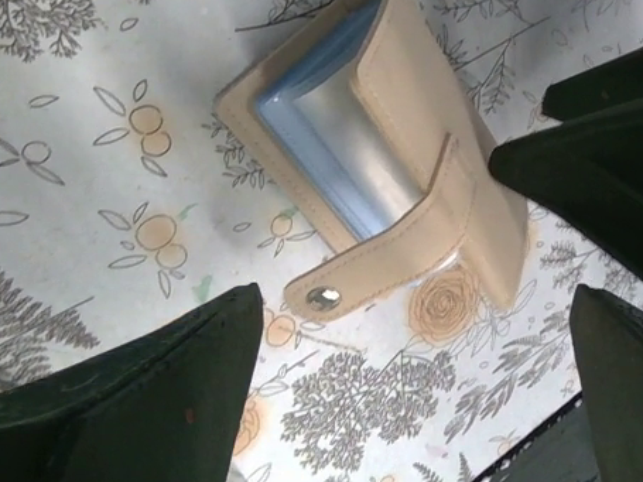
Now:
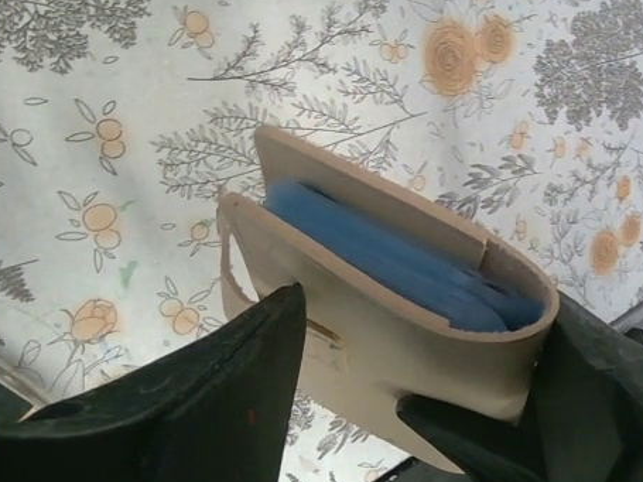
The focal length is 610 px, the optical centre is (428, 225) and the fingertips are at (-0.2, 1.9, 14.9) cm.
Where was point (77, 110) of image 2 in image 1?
[99, 103]
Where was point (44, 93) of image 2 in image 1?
[52, 88]
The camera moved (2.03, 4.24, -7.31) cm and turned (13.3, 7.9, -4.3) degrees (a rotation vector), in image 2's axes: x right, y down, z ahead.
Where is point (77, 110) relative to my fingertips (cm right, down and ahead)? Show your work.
Same point in image 1: (99, 103)
Lens distortion: small
Corrected for the turn = (99, 103) rotated by (-13.3, -7.9, 4.3) degrees = (-3, 213)
Disparity in y = 213 - 110 = 103 px
Pixels from centre = 213 - 225 = -12 px
Depth = (focal length * move down - pixels from centre * move ahead) / disparity = (610 * 4.24 - (-12) * (-7.31)) / 103 = (2586.4 - 87.72) / 103 = 2498.68 / 103 = 24.3 cm
Right of the camera ~ -14.2 cm
Down from the camera ~ -4.6 cm
From the fingertips = (right, down, depth) - fingertips = (-14.2, -4.6, 24.3) - (-0.2, 1.9, 14.9) = (-14.0, -6.5, 9.4) cm
Is that point where the fingertips would close? no
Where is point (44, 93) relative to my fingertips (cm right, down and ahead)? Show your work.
Same point in image 1: (52, 88)
Lens distortion: small
Corrected for the turn = (52, 88) rotated by (-13.3, -7.9, 4.3) degrees = (-54, 193)
Disparity in y = 193 - 93 = 100 px
Pixels from centre = 193 - 225 = -32 px
Depth = (focal length * move down - pixels from centre * move ahead) / disparity = (610 * 4.24 - (-32) * (-7.31)) / 100 = (2586.4 - 233.92) / 100 = 2352.48 / 100 = 23.5 cm
Right of the camera ~ -14.9 cm
Down from the camera ~ -5.2 cm
From the fingertips = (right, down, depth) - fingertips = (-14.9, -5.2, 23.5) - (-0.2, 1.9, 14.9) = (-14.7, -7.1, 8.6) cm
Is that point where the fingertips would close? no
